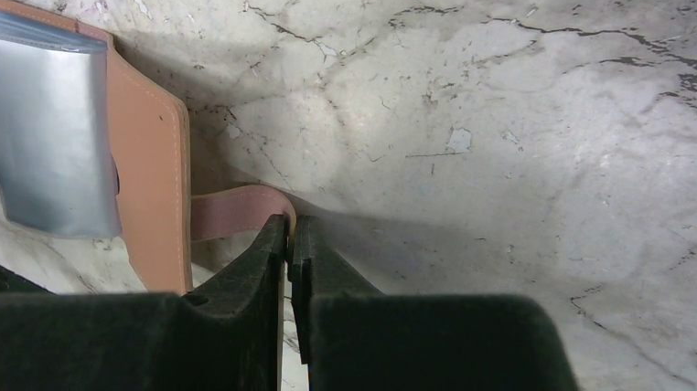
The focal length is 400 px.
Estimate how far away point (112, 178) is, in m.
0.175
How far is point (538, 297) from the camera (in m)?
0.123
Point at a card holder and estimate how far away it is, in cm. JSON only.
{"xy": [37, 64], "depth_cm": 15.6}
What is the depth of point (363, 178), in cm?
13.5
